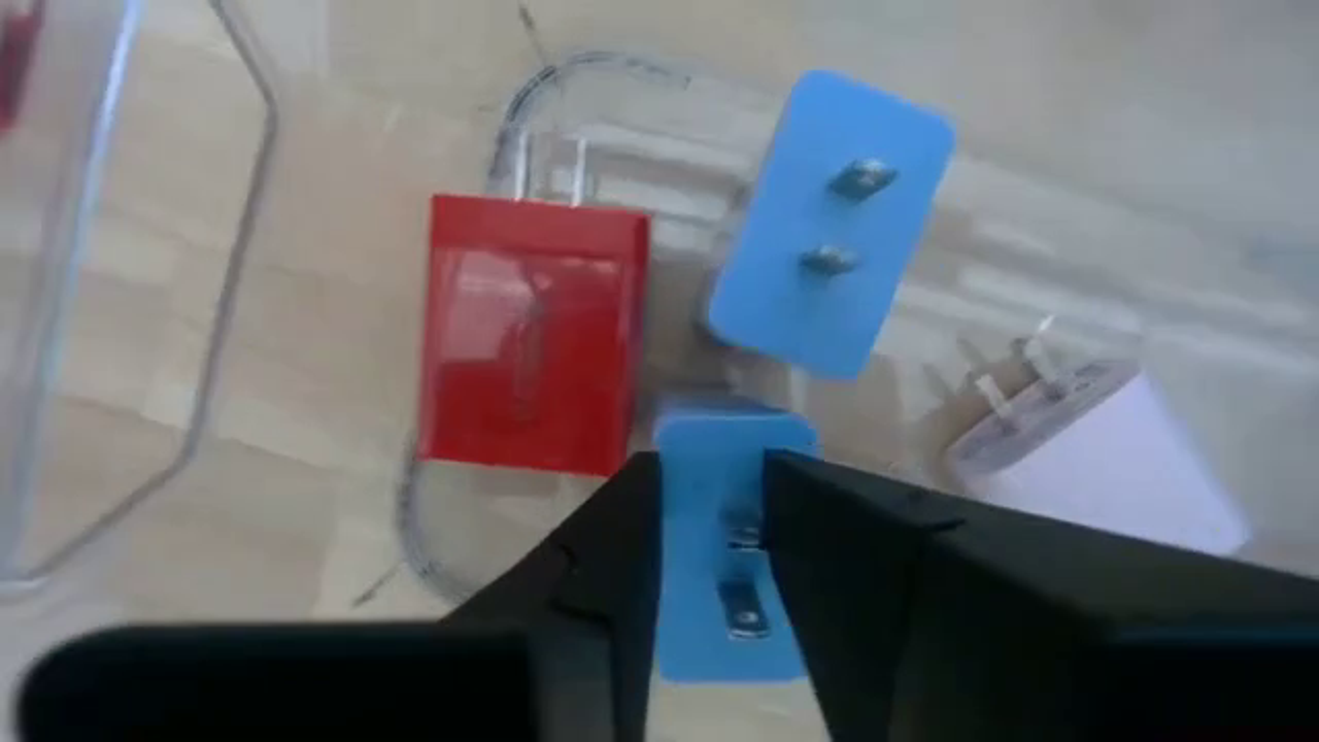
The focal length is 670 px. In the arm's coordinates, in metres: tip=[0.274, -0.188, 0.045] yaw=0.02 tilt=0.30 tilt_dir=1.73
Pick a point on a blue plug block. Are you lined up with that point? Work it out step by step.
Blue plug block: at (718, 541)
Spot straight below the gripper: (721, 481)
Error right in the picture ≈ 0.000 m
Error up in the picture ≈ -0.008 m
Picture right, in the arm's axes = (cos(yaw), sin(yaw)) = (cos(0.02), sin(0.02)) = (1.000, 0.020)
Picture up, in the arm's axes = (-sin(yaw), cos(yaw)) = (-0.020, 1.000)
Move = error right × picture right + error up × picture up = 0.000 × (1.000, 0.020) + (-0.008) × (-0.020, 1.000) = (0.000, -0.008) m
Target = tip + move = (0.274, -0.188) + (0.000, -0.008) = (0.274, -0.196) m
Distance to move = √(0.000² + (-0.008)²) = 0.008 m
Lined up (within 0.02 m)? 0.008 < 0.02, so yes
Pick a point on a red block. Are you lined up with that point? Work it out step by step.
Red block: at (532, 328)
Spot straight below the gripper: (721, 481)
Error right in the picture ≈ -0.037 m
Error up in the picture ≈ 0.025 m
Picture right, in the arm's axes = (cos(yaw), sin(yaw)) = (cos(0.02), sin(0.02)) = (1.000, 0.020)
Picture up, in the arm's axes = (-sin(yaw), cos(yaw)) = (-0.020, 1.000)
Move = error right × picture right + error up × picture up = -0.037 × (1.000, 0.020) + 0.025 × (-0.020, 1.000) = (-0.037, 0.024) m
Target = tip + move = (0.274, -0.188) + (-0.037, 0.024) = (0.237, -0.164) m
Distance to move = √((-0.037)² + 0.024²) = 0.044 m
Lined up (within 0.02 m)? 0.044 ≥ 0.02, so no
